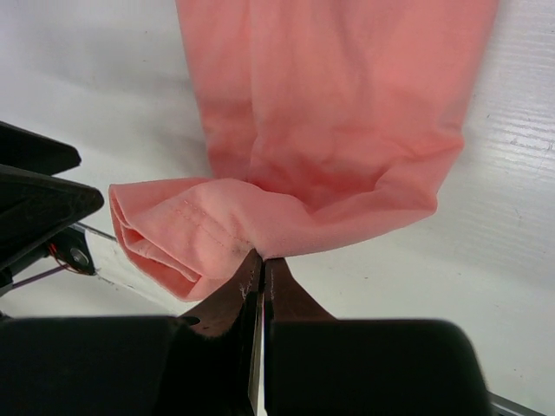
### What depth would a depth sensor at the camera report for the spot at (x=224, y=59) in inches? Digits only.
8.5

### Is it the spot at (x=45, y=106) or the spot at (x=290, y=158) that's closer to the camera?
spot at (x=290, y=158)

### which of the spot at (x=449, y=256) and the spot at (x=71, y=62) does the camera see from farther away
spot at (x=71, y=62)

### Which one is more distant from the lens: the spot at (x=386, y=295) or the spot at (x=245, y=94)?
spot at (x=386, y=295)

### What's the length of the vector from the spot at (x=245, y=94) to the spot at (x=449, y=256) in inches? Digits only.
6.9

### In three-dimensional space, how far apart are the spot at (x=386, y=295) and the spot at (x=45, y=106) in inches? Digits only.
14.2

